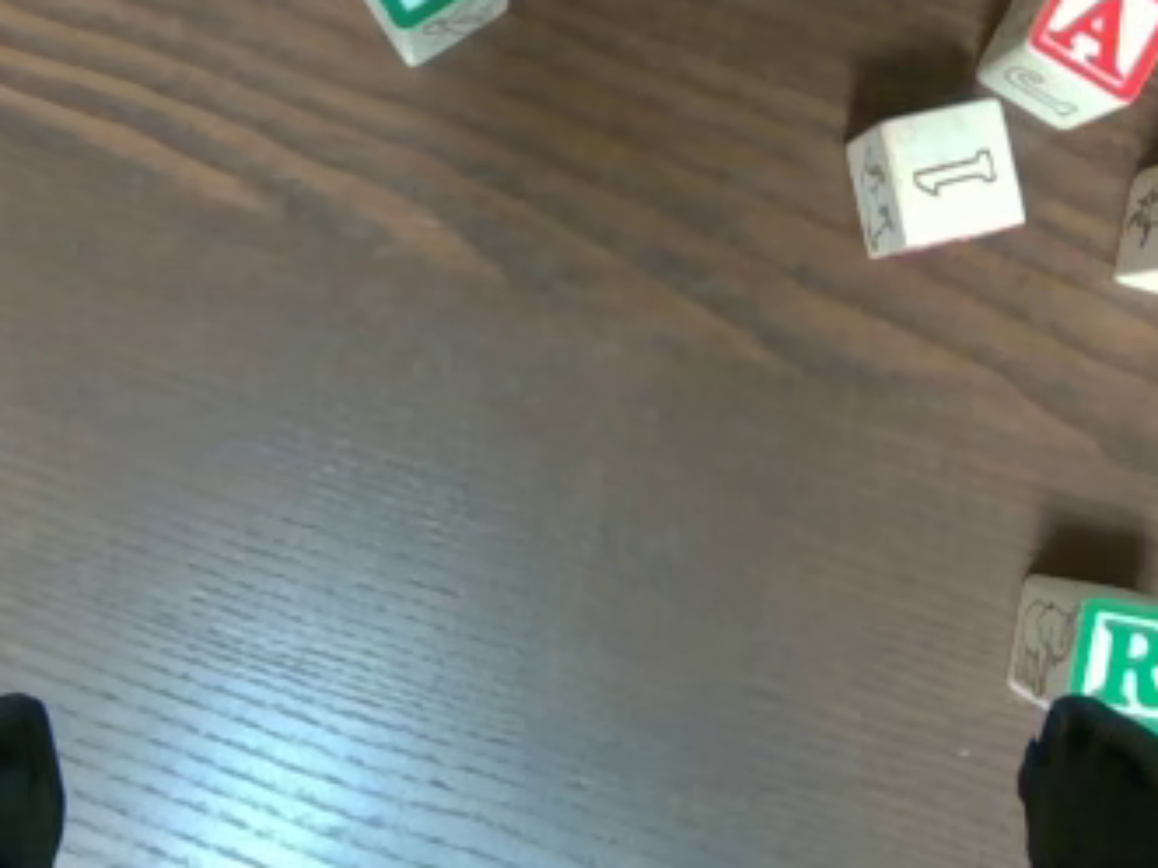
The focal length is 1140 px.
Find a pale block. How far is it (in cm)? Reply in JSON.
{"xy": [932, 162], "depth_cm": 26.2}
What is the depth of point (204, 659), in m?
0.28
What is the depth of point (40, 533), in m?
0.28
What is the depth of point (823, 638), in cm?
29.1
